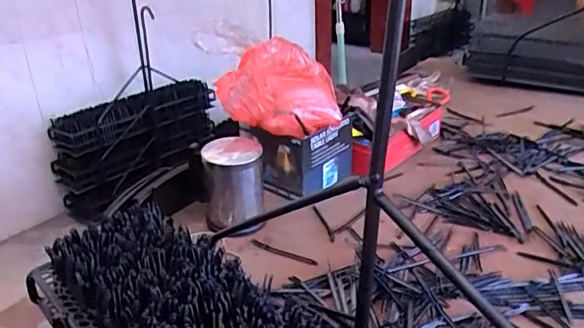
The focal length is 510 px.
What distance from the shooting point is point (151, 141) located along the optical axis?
1.727 metres

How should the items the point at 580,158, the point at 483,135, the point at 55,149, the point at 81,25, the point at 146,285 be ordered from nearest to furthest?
1. the point at 146,285
2. the point at 580,158
3. the point at 483,135
4. the point at 81,25
5. the point at 55,149

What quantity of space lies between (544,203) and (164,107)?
4.286ft

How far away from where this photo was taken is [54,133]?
153.5cm

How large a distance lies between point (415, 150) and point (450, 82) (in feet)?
1.170

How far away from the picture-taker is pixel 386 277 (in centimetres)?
57.3

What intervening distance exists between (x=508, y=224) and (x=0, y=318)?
628 millimetres

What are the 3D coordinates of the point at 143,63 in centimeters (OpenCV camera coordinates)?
(-44.8, -30.4, 153.6)

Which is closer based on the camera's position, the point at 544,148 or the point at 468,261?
the point at 468,261

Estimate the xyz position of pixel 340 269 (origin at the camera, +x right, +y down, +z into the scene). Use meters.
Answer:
(0.057, 0.127, 0.608)

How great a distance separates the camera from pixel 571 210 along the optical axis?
0.717 m

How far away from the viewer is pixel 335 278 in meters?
0.597

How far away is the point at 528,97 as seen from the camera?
3.589 ft

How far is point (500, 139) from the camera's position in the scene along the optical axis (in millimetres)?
917

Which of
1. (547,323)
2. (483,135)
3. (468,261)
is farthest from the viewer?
(483,135)

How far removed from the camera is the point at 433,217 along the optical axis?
2.396 ft

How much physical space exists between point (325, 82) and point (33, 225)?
1177mm

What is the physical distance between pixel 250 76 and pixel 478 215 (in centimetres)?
37.6

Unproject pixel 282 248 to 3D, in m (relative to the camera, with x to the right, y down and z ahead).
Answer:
(-0.013, 0.111, 0.669)

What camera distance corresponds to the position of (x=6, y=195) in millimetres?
1471

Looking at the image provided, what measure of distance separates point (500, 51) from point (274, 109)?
67.2cm

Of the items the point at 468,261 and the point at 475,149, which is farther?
the point at 475,149
